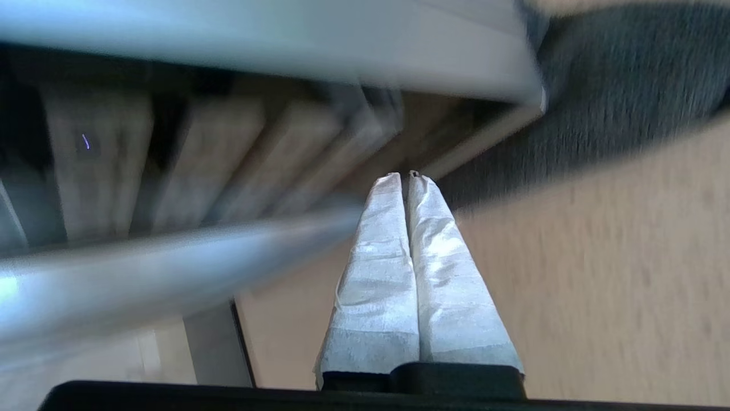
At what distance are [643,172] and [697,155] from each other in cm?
1.5

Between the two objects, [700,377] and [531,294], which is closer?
[700,377]

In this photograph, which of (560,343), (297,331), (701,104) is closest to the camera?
(701,104)

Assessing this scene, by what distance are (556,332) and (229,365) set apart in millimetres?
440

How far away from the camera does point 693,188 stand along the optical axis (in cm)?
12.1

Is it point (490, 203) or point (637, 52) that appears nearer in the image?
point (637, 52)

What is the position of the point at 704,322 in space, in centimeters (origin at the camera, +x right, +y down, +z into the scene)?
(11.6, 4.0, 12.3)

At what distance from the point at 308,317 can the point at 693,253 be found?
0.263 metres

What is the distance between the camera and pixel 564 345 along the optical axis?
0.523 feet

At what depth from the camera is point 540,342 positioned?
0.549ft

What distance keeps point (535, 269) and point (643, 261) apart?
4.2 cm

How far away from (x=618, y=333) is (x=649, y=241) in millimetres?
39

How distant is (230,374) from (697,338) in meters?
0.500

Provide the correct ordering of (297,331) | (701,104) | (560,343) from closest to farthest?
(701,104) → (560,343) → (297,331)

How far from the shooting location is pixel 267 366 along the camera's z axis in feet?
1.287

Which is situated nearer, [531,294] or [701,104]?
[701,104]

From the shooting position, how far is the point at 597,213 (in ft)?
0.469

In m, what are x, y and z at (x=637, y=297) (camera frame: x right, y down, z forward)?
(0.103, 0.034, 0.137)

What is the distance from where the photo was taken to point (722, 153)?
0.114 m

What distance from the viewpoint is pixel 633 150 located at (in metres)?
0.131

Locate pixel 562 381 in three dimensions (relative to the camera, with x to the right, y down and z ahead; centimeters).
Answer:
(8.8, 7.9, 16.3)

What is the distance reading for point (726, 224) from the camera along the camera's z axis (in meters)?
0.116

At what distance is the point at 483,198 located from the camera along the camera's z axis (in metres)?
0.175
